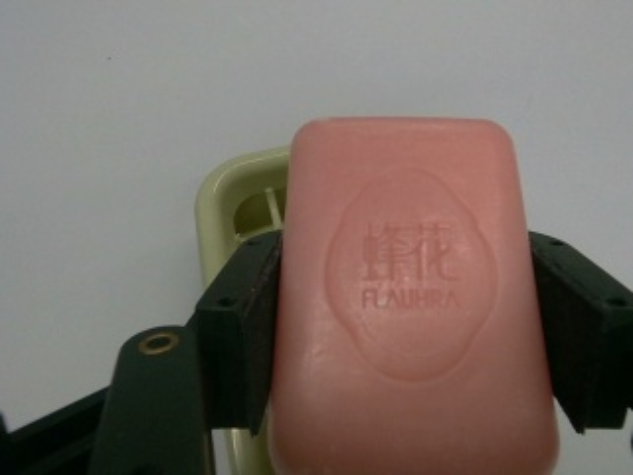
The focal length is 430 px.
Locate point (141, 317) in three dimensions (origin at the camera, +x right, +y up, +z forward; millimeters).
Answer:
(-64, -29, 164)

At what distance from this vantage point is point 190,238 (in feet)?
0.58

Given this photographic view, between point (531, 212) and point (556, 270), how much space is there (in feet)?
0.35

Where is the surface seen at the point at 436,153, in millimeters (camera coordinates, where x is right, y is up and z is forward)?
(25, 17, 87)

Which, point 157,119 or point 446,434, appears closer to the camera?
point 446,434

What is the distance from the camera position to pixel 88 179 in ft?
0.64

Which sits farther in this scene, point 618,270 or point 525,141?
point 525,141

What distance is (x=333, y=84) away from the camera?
21.3cm

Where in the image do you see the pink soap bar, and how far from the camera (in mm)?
(410, 297), 76 mm

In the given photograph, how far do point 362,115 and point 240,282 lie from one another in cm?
14.6

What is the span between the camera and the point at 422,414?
69mm

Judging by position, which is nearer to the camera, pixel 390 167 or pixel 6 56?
pixel 390 167

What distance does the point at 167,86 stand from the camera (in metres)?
0.22

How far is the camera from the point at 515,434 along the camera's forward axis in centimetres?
6.7

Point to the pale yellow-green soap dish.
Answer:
(232,198)

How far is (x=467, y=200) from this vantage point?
8.2 cm

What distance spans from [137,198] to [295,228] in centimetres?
12.7

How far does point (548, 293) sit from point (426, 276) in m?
0.02

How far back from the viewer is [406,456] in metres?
0.07
